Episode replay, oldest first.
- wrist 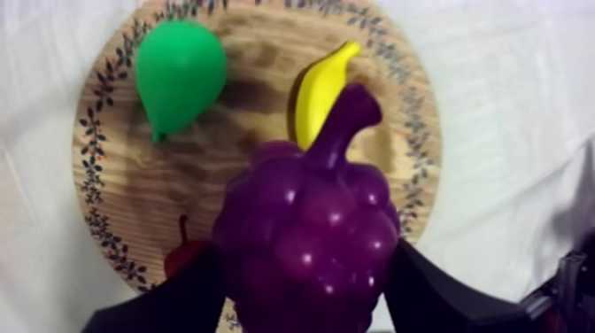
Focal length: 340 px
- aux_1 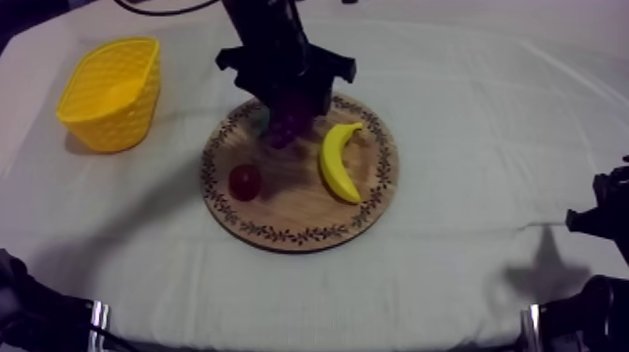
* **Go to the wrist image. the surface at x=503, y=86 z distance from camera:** 30.3 cm.
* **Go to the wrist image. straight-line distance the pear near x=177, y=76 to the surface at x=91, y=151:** 11.7 cm.
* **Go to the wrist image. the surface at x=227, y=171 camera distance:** 28.0 cm.
